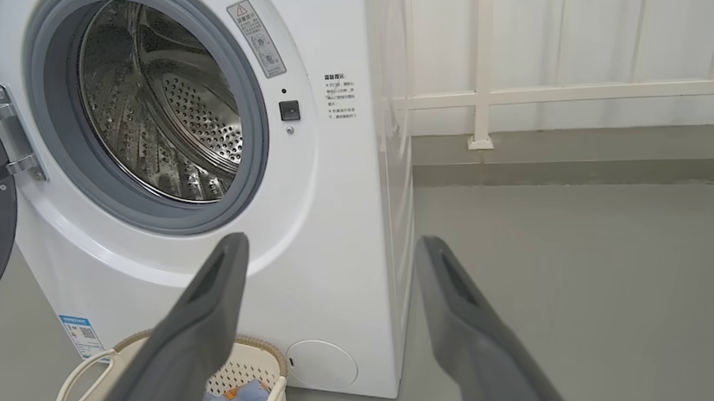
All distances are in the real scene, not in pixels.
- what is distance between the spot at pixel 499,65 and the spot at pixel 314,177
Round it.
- About 0.99 m
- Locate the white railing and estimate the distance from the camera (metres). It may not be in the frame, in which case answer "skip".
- 631,86, 1.16 m
